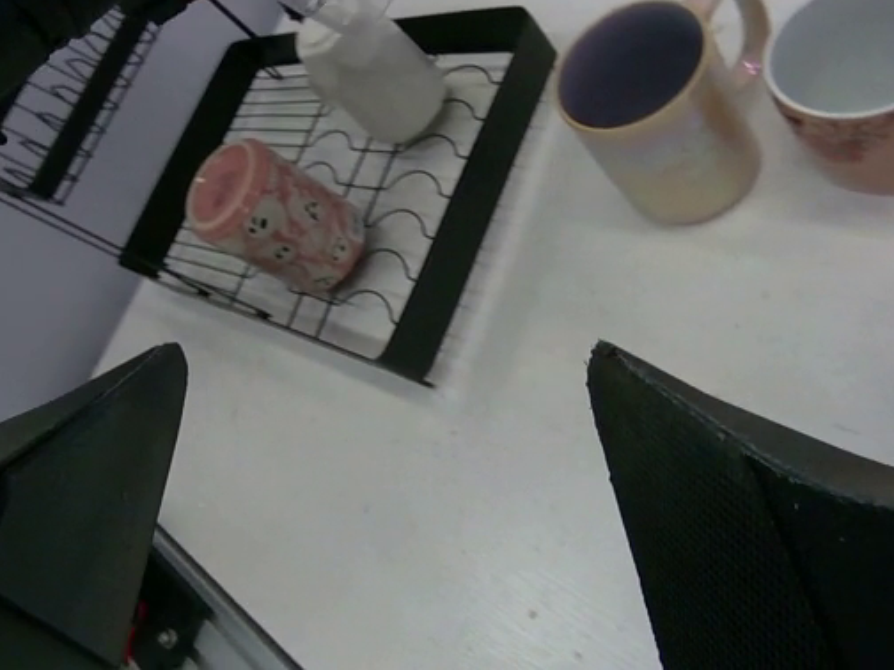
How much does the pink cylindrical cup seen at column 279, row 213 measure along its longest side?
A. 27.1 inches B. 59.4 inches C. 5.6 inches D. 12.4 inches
C.
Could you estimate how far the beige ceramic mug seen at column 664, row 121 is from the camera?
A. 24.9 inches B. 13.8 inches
B.
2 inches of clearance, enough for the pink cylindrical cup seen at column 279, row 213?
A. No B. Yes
A.
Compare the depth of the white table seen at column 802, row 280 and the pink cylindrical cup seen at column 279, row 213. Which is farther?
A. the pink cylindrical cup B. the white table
A.
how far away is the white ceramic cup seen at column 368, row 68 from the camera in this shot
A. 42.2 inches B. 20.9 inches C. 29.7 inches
B.
